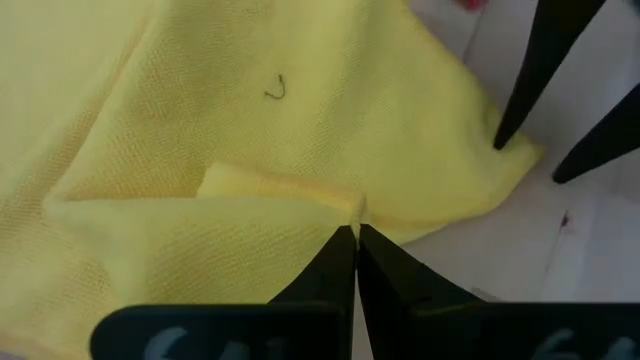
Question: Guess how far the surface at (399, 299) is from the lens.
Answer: 6.1 cm

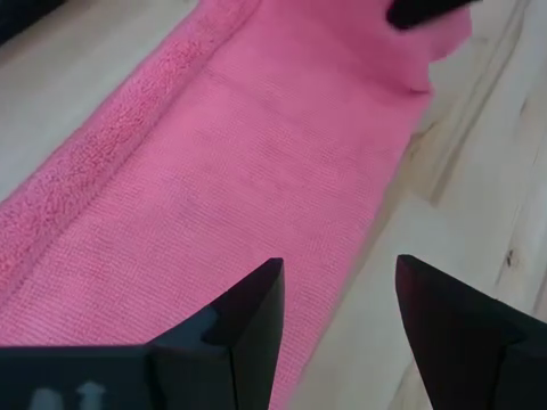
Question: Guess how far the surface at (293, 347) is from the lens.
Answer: 17.4 cm

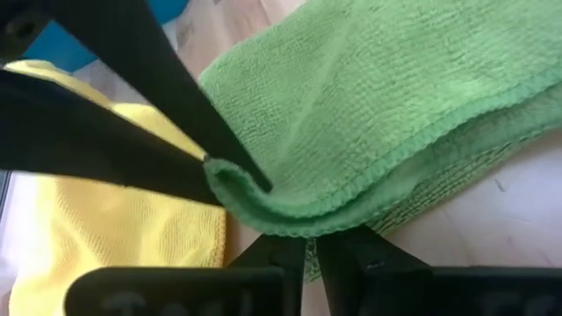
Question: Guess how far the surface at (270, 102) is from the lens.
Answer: 13.0 cm

